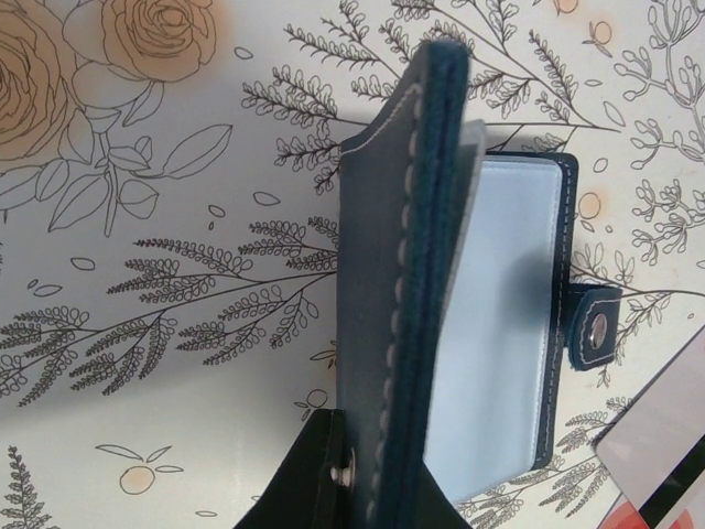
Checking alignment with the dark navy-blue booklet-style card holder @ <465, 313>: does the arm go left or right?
right

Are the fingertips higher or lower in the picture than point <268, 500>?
higher

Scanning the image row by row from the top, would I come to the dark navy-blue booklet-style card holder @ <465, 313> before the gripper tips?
yes

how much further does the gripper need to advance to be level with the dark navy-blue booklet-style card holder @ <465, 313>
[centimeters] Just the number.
3.8

